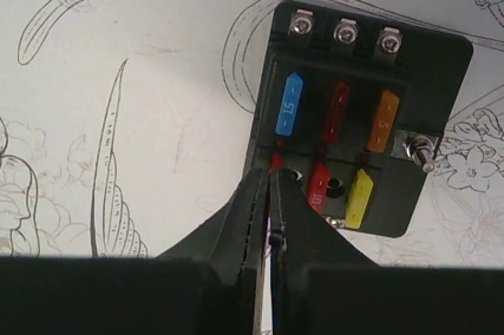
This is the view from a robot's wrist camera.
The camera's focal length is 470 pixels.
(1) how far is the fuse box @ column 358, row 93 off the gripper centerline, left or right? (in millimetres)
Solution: Right by 34mm.
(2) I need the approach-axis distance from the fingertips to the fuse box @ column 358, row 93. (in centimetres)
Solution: 2.6cm.
